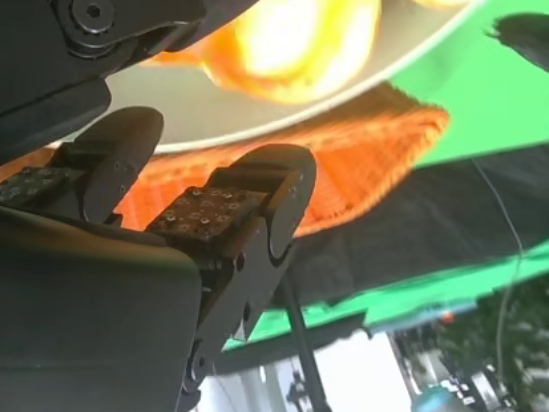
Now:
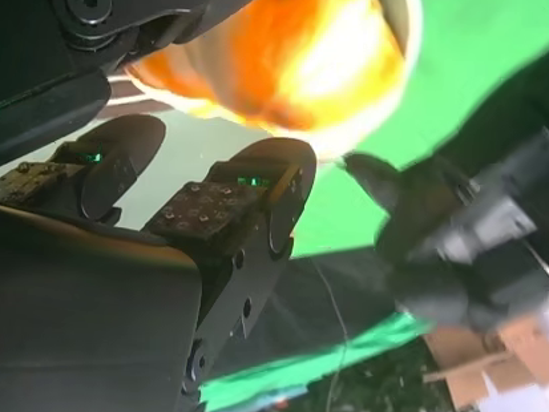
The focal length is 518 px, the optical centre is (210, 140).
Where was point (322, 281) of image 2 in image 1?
[488, 187]
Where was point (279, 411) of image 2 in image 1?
[446, 326]
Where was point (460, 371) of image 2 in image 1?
out of view
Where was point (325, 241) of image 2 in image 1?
[489, 138]
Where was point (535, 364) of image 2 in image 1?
out of view
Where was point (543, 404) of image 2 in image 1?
out of view
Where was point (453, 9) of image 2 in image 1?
out of view
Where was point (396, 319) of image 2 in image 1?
out of view
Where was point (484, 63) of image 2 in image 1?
out of view
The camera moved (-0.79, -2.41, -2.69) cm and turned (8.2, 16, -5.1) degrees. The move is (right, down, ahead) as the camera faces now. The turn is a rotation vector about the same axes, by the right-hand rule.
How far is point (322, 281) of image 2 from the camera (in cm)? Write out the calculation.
Same point in image 1: (488, 187)
Lens distortion: small
With the camera's turn undone = (488, 187) rotated by (-8.2, -16, 5.1) degrees = (319, 272)
Disparity in y = 272 - 281 = -9 px, too small to triangulate
Depth by eye ≈ 106.8 cm
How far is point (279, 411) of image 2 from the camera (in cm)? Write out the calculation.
Same point in image 1: (446, 326)
Lens distortion: small
With the camera's turn undone = (446, 326) rotated by (-8.2, -16, 5.1) degrees = (277, 410)
Disparity in x = 277 - 279 = -2 px, too small to triangulate
Depth by eye ≈ 395.9 cm
